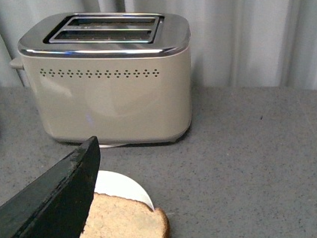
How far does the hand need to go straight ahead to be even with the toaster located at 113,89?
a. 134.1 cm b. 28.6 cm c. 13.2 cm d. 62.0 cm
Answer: b. 28.6 cm
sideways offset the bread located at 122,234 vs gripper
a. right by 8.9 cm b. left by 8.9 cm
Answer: b. left by 8.9 cm
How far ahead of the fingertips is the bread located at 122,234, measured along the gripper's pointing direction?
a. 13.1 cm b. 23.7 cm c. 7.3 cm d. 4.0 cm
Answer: a. 13.1 cm
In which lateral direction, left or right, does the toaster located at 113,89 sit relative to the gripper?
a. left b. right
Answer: a. left
